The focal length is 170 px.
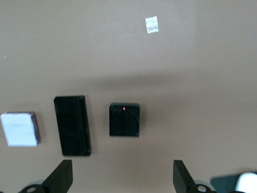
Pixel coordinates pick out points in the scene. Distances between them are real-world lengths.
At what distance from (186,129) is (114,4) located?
12.82 inches

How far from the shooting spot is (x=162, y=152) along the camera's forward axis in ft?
1.433

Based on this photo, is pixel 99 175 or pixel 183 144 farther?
pixel 99 175

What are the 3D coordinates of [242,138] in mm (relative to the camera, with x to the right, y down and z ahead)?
(287, 107, 417)

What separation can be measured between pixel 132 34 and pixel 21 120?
1.076ft

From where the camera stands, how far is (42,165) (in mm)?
464

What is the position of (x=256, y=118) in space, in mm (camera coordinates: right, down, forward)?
(312, 54, 401)

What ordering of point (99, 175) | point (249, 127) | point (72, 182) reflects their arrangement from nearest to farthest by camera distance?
1. point (72, 182)
2. point (249, 127)
3. point (99, 175)

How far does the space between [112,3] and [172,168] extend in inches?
16.60

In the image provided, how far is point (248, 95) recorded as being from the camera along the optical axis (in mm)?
388

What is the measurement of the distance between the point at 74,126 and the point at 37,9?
0.866ft

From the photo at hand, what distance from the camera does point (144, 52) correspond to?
1.222 ft

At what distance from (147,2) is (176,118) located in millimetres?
265

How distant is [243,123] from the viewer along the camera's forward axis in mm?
406

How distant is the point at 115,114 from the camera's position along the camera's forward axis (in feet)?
1.307

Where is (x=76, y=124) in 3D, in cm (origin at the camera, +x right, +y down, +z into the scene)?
(-12.6, 6.7, 41.4)

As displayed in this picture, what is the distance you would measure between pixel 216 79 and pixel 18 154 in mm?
535

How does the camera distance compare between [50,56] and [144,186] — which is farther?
[144,186]

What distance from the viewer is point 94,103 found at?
0.410 m

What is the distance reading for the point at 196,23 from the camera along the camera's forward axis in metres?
0.352

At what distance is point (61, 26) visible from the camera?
0.366 metres

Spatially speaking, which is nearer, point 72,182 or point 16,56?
point 72,182

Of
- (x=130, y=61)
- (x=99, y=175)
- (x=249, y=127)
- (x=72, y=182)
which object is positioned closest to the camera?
(x=72, y=182)
